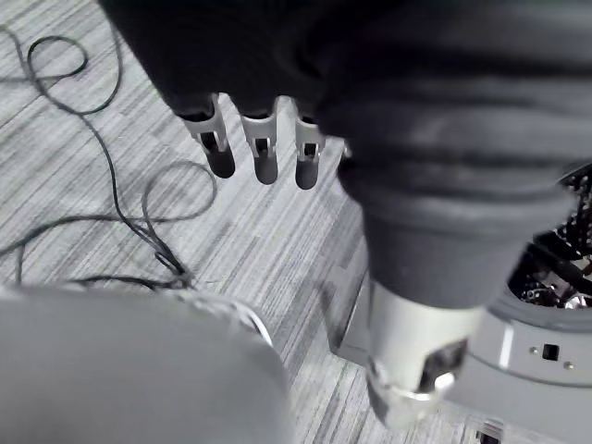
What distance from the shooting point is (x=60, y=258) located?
0.51 metres

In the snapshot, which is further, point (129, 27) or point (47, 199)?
point (47, 199)

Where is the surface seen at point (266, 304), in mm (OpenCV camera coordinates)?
(-78, 164, 625)

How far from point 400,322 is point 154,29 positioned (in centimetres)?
9.3

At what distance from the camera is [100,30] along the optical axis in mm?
624

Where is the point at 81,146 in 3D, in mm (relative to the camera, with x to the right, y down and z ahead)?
(-439, -169, 560)

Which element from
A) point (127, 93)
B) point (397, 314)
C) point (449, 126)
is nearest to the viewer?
point (449, 126)

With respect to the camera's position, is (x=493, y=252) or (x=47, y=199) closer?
(x=493, y=252)

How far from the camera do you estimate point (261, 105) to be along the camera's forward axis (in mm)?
93

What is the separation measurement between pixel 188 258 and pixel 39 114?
0.40 meters

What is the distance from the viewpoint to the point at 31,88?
549mm

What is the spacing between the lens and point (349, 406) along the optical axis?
0.65 meters

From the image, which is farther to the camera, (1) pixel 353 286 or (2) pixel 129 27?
(1) pixel 353 286

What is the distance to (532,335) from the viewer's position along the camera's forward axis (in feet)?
1.07

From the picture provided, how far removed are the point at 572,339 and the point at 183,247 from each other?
61.6 cm

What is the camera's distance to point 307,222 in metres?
0.71

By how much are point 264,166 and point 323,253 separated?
0.53 m

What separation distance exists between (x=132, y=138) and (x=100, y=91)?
0.12 m

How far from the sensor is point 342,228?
0.75m

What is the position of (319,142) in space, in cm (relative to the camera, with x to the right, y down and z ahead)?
(1.1, -5.5, 17.4)

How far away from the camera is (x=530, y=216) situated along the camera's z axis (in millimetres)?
53

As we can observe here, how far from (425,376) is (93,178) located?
66.7 cm

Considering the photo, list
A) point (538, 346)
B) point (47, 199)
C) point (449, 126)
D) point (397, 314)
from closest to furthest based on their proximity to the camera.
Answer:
point (449, 126) → point (397, 314) → point (538, 346) → point (47, 199)
